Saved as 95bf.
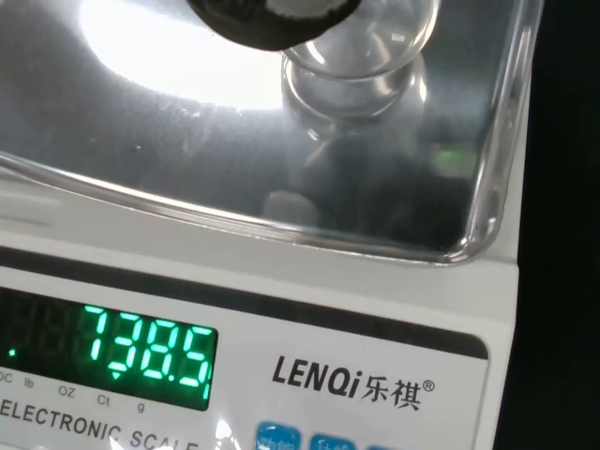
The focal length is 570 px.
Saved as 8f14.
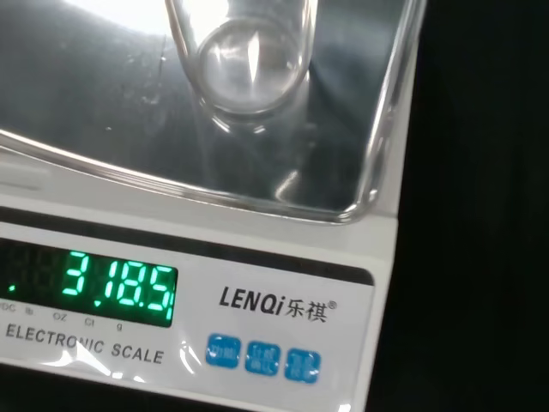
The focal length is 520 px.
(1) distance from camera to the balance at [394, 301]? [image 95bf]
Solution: 161mm.
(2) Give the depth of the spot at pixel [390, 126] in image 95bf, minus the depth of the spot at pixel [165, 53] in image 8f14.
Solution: -40mm.
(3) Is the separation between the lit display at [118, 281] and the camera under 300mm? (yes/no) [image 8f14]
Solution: Yes.
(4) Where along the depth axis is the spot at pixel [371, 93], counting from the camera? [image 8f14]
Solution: 202mm.
